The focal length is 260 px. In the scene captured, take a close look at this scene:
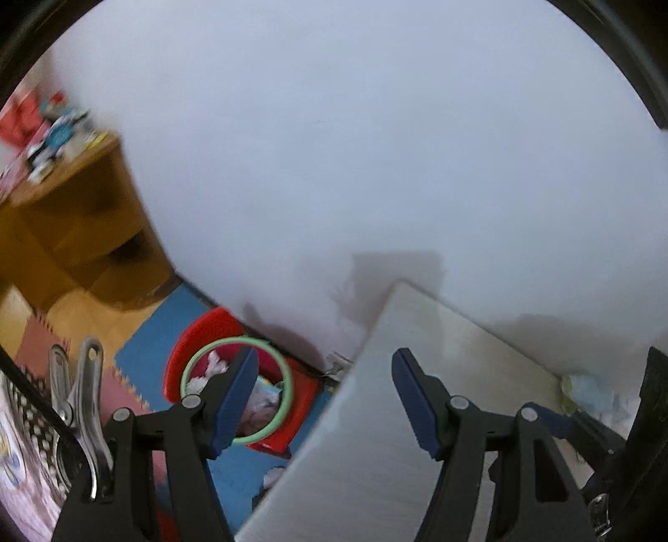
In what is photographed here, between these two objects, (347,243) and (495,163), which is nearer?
(495,163)

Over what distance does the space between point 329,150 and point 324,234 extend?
0.453 ft

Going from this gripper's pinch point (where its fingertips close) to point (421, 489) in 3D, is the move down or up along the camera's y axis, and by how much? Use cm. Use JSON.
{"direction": "down", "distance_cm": 18.2}

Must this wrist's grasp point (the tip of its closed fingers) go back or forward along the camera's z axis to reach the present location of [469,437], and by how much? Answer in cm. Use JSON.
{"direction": "back", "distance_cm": 7.5}

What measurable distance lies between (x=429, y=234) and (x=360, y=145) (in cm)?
12.6

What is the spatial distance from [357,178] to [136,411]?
3.814 ft

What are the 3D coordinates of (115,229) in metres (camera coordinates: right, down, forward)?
(-0.767, -0.207, 0.702)

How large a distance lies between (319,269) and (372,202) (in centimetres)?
18.9

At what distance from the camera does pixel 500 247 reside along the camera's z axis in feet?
0.747

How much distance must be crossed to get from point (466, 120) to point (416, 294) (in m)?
0.228

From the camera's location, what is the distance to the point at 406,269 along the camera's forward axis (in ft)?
1.108

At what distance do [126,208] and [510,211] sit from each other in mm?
1124

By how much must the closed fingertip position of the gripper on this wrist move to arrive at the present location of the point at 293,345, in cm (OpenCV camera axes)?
(-10.2, 17.6, 75.4)

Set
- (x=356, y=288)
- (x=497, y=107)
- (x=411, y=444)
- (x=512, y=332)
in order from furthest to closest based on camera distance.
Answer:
(x=356, y=288) → (x=512, y=332) → (x=411, y=444) → (x=497, y=107)

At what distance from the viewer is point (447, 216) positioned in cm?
24.4

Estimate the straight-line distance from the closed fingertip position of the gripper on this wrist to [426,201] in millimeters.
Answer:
202

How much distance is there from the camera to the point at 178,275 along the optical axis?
3.459 ft

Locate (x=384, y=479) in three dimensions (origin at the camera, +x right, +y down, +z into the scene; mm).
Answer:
(62, 195, 198)

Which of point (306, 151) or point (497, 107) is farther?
point (306, 151)

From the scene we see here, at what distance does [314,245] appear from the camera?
0.412m

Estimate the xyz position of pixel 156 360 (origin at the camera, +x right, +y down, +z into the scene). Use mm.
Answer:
(-716, 324, 901)

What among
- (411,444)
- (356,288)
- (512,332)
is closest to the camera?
(411,444)

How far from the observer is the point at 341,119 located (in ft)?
0.735

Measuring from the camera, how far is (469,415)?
0.209 feet

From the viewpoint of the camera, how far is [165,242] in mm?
859

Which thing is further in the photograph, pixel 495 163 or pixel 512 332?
pixel 512 332

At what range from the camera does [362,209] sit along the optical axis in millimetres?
304
